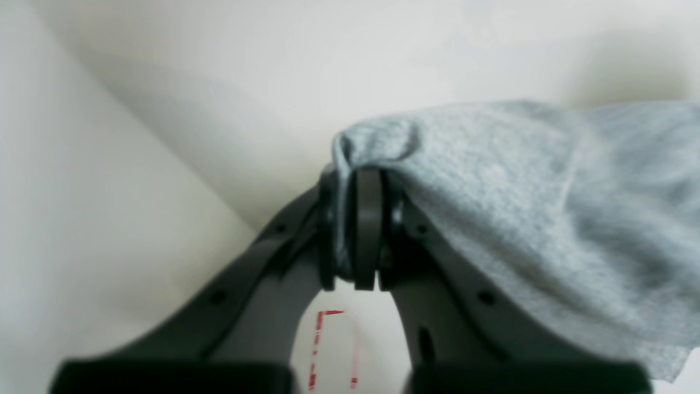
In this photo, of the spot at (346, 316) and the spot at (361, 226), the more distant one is the spot at (346, 316).
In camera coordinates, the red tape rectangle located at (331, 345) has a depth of 0.519m.
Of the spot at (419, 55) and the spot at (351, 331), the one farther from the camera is the spot at (351, 331).
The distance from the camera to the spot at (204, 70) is 0.500m.
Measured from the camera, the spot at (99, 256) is 0.482m away.
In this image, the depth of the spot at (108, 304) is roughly 0.480m.
